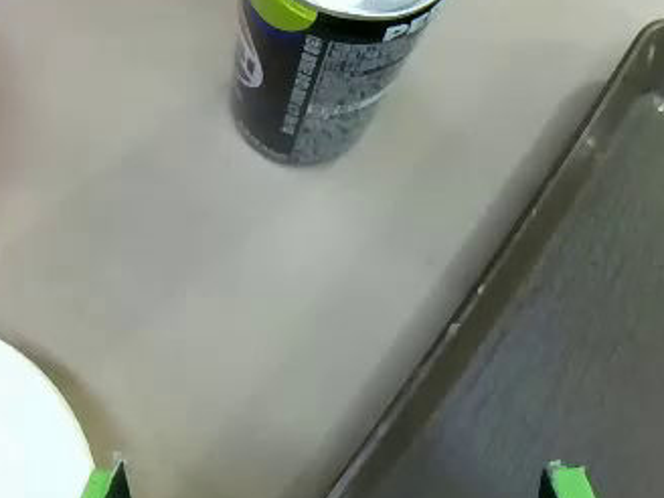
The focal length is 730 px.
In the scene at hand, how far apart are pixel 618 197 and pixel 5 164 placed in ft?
0.77

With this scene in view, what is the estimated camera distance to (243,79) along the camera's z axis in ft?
0.72

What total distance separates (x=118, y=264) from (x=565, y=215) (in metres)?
0.17

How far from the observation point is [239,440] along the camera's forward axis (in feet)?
0.80

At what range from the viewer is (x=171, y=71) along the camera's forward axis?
26.7 centimetres

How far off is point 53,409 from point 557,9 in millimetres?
252

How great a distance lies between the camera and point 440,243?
267 millimetres

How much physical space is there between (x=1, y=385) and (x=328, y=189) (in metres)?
0.13

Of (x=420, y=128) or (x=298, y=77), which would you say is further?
(x=420, y=128)

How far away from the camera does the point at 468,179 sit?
27.4 centimetres

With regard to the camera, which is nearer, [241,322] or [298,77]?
[298,77]

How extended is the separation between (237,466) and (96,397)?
0.178 feet

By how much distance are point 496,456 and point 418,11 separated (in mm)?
161

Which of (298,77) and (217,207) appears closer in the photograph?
(298,77)

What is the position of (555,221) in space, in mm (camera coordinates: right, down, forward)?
(85, -11, 269)

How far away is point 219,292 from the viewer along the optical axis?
25.3cm

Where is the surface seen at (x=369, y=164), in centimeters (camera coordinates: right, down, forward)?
(1.4, -3.1, 27.0)

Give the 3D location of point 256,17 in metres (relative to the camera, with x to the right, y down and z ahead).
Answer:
(-0.019, -0.058, 0.176)

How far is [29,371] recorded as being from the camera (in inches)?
7.50

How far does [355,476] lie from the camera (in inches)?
8.59

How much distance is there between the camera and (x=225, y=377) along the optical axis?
0.25 meters
